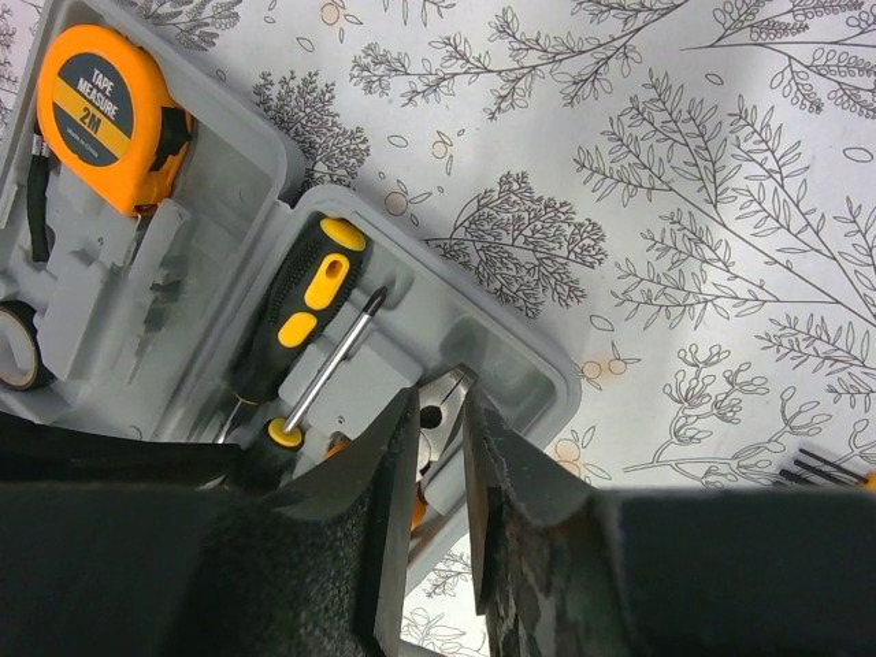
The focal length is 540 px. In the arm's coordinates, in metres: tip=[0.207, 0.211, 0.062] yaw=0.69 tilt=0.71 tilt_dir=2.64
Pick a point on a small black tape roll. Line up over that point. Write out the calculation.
Small black tape roll: at (29, 375)
Going straight down, the gripper lands at: (484, 355)
Error right in the picture ≈ -0.221 m
Error up in the picture ≈ -0.024 m
Picture right, in the arm's axes = (cos(yaw), sin(yaw)) = (cos(0.69), sin(0.69)) = (0.771, 0.637)
Picture up, in the arm's axes = (-sin(yaw), cos(yaw)) = (-0.637, 0.771)
Move = error right × picture right + error up × picture up = -0.221 × (0.771, 0.637) + (-0.024) × (-0.637, 0.771) = (-0.155, -0.159) m
Target = tip + move = (0.207, 0.211) + (-0.155, -0.159) = (0.052, 0.052) m
Distance to move = √((-0.155)² + (-0.159)²) = 0.222 m
Lined up already (within 0.02 m)? 0.222 ≥ 0.02, so no
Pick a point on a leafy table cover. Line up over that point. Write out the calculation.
Leafy table cover: at (646, 170)
Going straight down, the gripper lands at: (484, 355)
Error right in the picture ≈ 0.052 m
Error up in the picture ≈ 0.065 m
Picture right, in the arm's axes = (cos(yaw), sin(yaw)) = (cos(0.69), sin(0.69)) = (0.771, 0.637)
Picture up, in the arm's axes = (-sin(yaw), cos(yaw)) = (-0.637, 0.771)
Move = error right × picture right + error up × picture up = 0.052 × (0.771, 0.637) + 0.065 × (-0.637, 0.771) = (-0.001, 0.083) m
Target = tip + move = (0.207, 0.211) + (-0.001, 0.083) = (0.206, 0.294) m
Distance to move = √((-0.001)² + 0.083²) = 0.083 m
Lined up already (within 0.02 m)? 0.083 ≥ 0.02, so no
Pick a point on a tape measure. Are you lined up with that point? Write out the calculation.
Tape measure: at (114, 126)
Going straight down, the gripper lands at: (484, 355)
Error right in the picture ≈ -0.139 m
Error up in the picture ≈ 0.085 m
Picture right, in the arm's axes = (cos(yaw), sin(yaw)) = (cos(0.69), sin(0.69)) = (0.771, 0.637)
Picture up, in the arm's axes = (-sin(yaw), cos(yaw)) = (-0.637, 0.771)
Move = error right × picture right + error up × picture up = -0.139 × (0.771, 0.637) + 0.085 × (-0.637, 0.771) = (-0.161, -0.023) m
Target = tip + move = (0.207, 0.211) + (-0.161, -0.023) = (0.046, 0.188) m
Distance to move = √((-0.161)² + (-0.023)²) = 0.163 m
Lined up (within 0.02 m)? 0.163 ≥ 0.02, so no
